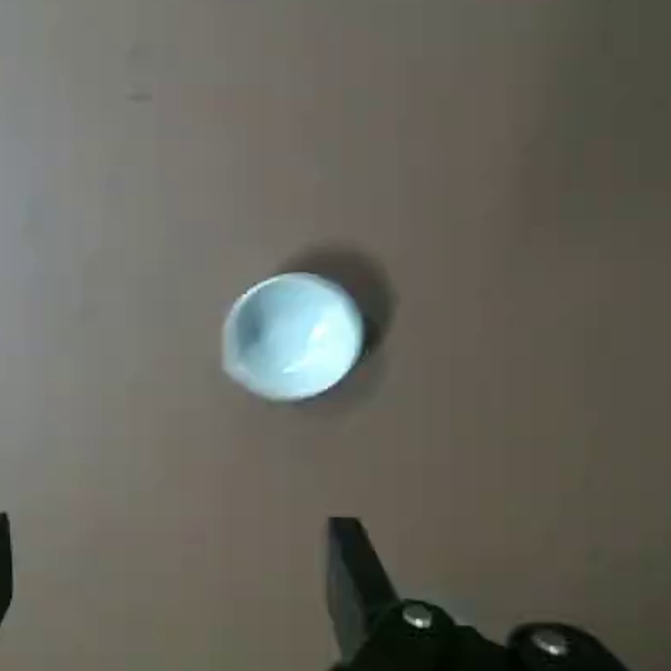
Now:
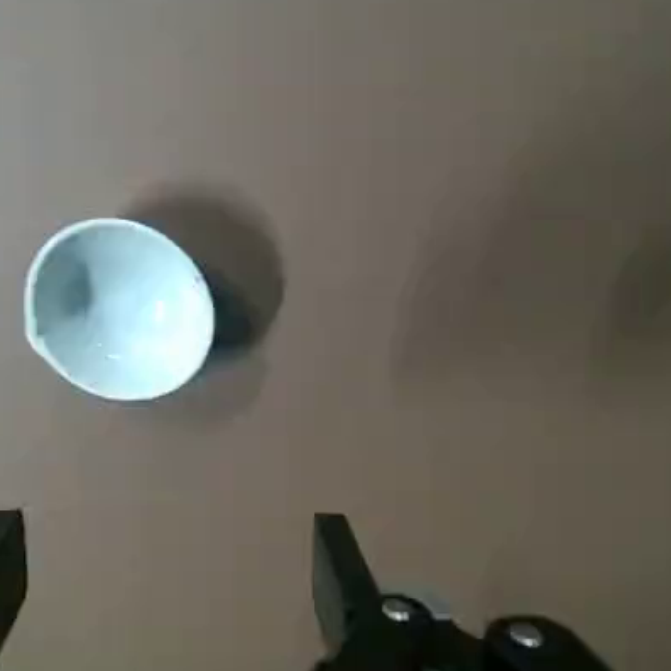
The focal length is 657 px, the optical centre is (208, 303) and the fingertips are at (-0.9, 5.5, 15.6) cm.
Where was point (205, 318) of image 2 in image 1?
[353, 336]
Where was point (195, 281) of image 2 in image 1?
[349, 311]
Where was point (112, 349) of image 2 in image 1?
[286, 364]
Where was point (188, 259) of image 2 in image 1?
[345, 295]
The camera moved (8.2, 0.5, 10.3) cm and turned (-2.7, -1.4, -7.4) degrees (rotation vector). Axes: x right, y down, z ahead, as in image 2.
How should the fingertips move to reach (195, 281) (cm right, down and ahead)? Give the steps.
Match in image 1: (349, 311)
Lens distortion: small
With the camera's turn undone = (349, 311) rotated by (2.7, 1.4, 7.4) degrees = (366, 299)
Shift in x = 366 - 195 = 171 px
Pixels from centre = 366 - 208 = 158 px
Depth = (focal length * move right - pixels from centre * move ahead) / shift = (657 * 8.2 - 158 * 10.3) / 171 = (5387.4 - 1627.4) / 171 = 3760 / 171 = 22.0 cm
Right of the camera = (x - centre x) * depth / focal length = (195 - 208) * 22.0 / 657 = -0.4 cm
Down from the camera = (y - centre y) * depth / focal length = (281 - 303) * 22.0 / 657 = -0.7 cm
Offset = (right, down, depth) - fingertips = (-0.4, -0.7, 22.0) - (-0.9, 5.5, 15.6) = (0.5, -6.2, 6.4) cm
Would the fingertips close on that exact spot? no
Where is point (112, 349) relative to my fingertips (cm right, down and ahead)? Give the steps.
Match in image 1: (286, 364)
Lens distortion: small
With the camera's turn undone = (286, 364) rotated by (2.7, 1.4, 7.4) degrees = (295, 344)
Shift in x = 295 - 112 = 183 px
Pixels from centre = 295 - 208 = 87 px
Depth = (focal length * move right - pixels from centre * move ahead) / shift = (657 * 8.2 - 87 * 10.3) / 183 = (5387.4 - 896.1) / 183 = 4491.3 / 183 = 24.5 cm
Right of the camera = (x - centre x) * depth / focal length = (112 - 208) * 24.5 / 657 = -3.6 cm
Down from the camera = (y - centre y) * depth / focal length = (349 - 303) * 24.5 / 657 = 1.7 cm
Offset = (right, down, depth) - fingertips = (-3.6, 1.7, 24.5) - (-0.9, 5.5, 15.6) = (-2.7, -3.8, 8.9) cm
Would the fingertips close on that exact spot? no
